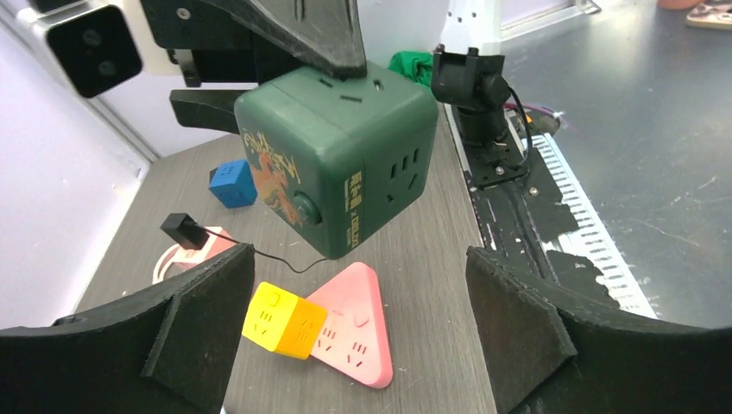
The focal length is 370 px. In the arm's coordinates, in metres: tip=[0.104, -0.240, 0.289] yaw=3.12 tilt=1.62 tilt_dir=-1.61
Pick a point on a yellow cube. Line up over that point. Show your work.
Yellow cube: at (286, 319)
Spot straight below the gripper: (359, 253)
Gap right in the picture ~ -0.155 m
Gap up in the picture ~ 0.084 m, ignoring height (the point only appears below the landing spot because of the viewpoint)
Picture right, in the arm's axes = (cos(yaw), sin(yaw)) = (cos(3.12), sin(3.12)) = (-1.000, 0.022)
Picture up, in the arm's axes = (-sin(yaw), cos(yaw)) = (-0.022, -1.000)
Move = gap right * picture right + gap up * picture up = -0.155 * (-1.000, 0.022) + 0.084 * (-0.022, -1.000) = (0.153, -0.087) m
Target = tip + move = (0.104, -0.240) + (0.153, -0.087) = (0.257, -0.327) m
Length of the move = sqrt(0.153**2 + (-0.087)**2) = 0.176 m
Lined up to begin with (within 0.02 m)? 0.176 >= 0.02, so no
